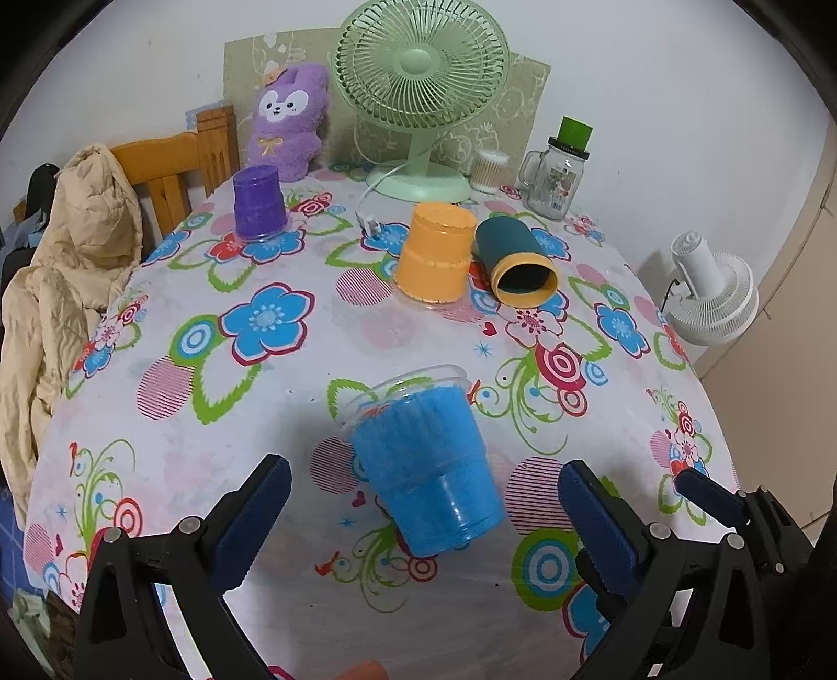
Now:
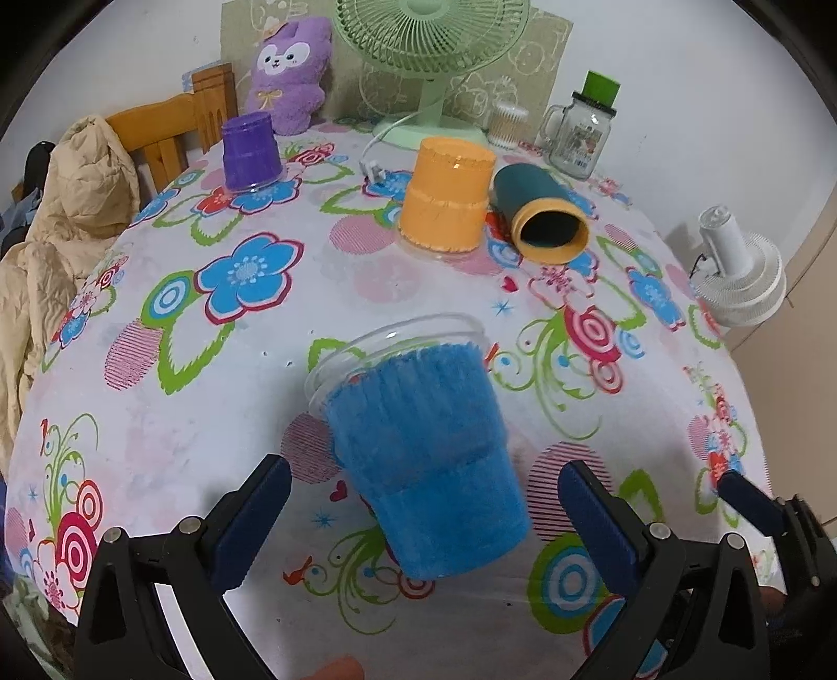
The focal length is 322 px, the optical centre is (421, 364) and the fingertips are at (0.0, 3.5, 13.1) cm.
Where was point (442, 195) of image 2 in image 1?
[432, 256]
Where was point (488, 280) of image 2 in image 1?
[471, 326]
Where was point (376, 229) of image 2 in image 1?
[375, 282]
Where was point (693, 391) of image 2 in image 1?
[655, 409]
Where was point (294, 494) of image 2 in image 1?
[323, 502]
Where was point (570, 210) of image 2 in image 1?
[542, 262]
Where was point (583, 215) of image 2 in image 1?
[554, 263]
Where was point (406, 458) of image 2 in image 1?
[416, 465]
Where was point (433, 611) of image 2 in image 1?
[437, 591]
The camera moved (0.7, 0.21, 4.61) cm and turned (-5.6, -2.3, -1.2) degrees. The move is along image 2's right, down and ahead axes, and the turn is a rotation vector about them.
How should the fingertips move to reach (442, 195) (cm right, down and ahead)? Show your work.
Same point in image 1: (432, 256)
Lens distortion: too large to triangulate
Depth ≈ 19.3 cm
Right of the camera ≈ 1.4 cm
Down from the camera ≈ -11.3 cm
Offset = (right, down, depth) - fingertips = (1.4, -11.3, 19.3) - (0.0, 3.5, 13.1) = (1.4, -14.8, 6.2) cm
Would closing now pinch that exact spot? no
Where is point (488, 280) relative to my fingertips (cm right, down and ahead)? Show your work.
Same point in image 1: (471, 326)
Lens distortion: too large to triangulate
Depth ≈ 22.7 cm
Right of the camera ≈ 4.9 cm
Down from the camera ≈ -6.1 cm
Offset = (right, down, depth) - fingertips = (4.9, -6.1, 22.7) - (0.0, 3.5, 13.1) = (4.9, -9.6, 9.6) cm
Would closing now pinch that exact spot? no
